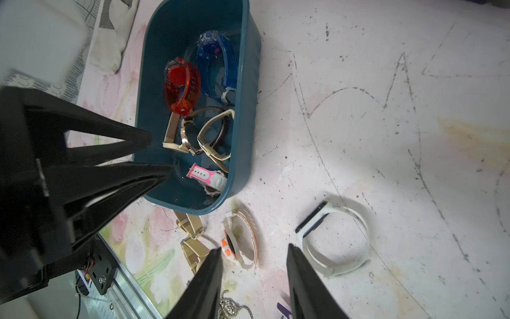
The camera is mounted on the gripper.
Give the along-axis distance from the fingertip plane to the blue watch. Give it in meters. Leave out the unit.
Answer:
0.212
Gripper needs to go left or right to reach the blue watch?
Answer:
left
